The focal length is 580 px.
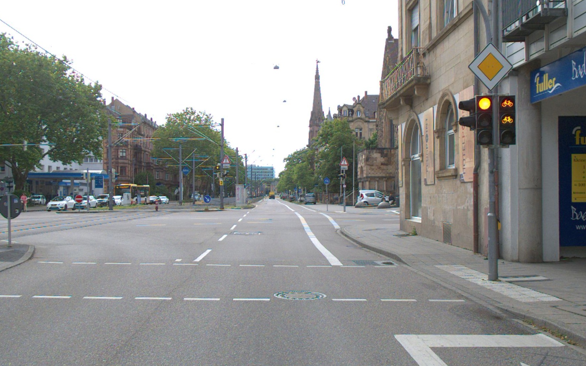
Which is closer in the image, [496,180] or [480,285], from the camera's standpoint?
[480,285]

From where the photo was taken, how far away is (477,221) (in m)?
13.6

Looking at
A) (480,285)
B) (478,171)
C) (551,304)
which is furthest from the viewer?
(478,171)

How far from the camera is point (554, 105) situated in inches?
489

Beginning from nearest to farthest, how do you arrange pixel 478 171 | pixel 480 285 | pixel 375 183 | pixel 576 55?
pixel 480 285 → pixel 576 55 → pixel 478 171 → pixel 375 183

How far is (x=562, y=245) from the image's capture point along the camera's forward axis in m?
12.7

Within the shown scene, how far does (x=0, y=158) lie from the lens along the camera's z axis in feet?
241

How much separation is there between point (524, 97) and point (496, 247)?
313 centimetres

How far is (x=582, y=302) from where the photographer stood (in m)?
7.80

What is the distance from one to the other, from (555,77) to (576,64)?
75cm

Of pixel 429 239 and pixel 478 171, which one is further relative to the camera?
pixel 429 239

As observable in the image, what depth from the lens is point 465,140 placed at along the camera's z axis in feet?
47.9

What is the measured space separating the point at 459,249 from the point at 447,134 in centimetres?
385

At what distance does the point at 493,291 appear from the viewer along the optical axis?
8.91 metres

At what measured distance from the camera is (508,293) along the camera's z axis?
8670 mm

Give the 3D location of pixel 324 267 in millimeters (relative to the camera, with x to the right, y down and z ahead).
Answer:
(648, 1652, 11831)

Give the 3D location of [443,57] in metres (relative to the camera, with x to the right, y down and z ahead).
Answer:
(4.25, -3.38, 16.43)

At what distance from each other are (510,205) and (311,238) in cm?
921

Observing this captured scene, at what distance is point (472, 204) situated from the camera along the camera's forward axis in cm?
1424

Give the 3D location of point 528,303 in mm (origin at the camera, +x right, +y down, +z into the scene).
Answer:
(3176, 1547, 7852)

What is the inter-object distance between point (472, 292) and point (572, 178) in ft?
16.6

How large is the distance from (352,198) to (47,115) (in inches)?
1519

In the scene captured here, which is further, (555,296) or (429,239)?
(429,239)
